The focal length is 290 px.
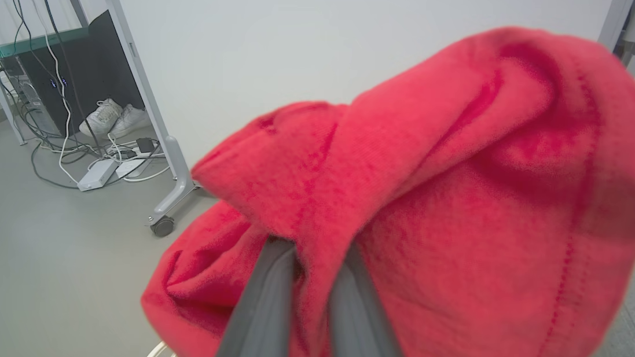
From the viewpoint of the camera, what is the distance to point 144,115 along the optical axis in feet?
5.127

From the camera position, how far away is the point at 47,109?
1279mm

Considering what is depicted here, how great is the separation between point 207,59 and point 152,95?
231 mm

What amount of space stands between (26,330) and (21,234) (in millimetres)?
456

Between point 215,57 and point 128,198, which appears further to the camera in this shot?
point 128,198

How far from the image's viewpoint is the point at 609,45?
438 mm

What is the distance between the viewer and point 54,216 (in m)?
0.945

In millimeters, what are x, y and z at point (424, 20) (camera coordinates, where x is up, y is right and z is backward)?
(278, 187, -498)

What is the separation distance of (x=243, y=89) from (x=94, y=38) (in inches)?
48.85

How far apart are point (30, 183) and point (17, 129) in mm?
576

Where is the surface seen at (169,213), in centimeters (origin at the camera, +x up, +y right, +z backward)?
(-11.4, -48.9, -91.4)

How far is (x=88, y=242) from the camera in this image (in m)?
0.831

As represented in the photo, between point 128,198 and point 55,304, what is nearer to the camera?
point 55,304

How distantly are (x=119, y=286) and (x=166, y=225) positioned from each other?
197 mm

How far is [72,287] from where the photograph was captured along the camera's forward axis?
0.695 metres

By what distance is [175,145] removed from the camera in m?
0.853

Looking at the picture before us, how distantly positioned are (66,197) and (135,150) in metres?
0.328

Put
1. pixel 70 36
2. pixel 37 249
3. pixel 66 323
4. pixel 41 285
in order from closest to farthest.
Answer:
1. pixel 66 323
2. pixel 41 285
3. pixel 37 249
4. pixel 70 36

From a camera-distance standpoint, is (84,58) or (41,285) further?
(84,58)

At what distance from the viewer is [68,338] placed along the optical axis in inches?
22.87

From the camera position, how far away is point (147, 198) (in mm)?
997

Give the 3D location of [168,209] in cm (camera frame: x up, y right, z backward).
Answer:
(-9.4, -45.0, -83.9)

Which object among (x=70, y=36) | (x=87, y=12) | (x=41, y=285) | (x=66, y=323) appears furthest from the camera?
(x=87, y=12)
